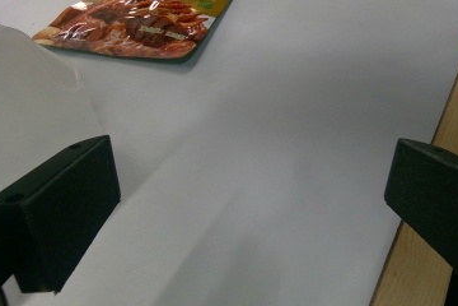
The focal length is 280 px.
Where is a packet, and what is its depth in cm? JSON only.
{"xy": [150, 28], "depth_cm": 25.0}
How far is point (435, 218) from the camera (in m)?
0.074
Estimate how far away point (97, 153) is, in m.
0.081
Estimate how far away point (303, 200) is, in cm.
15.4
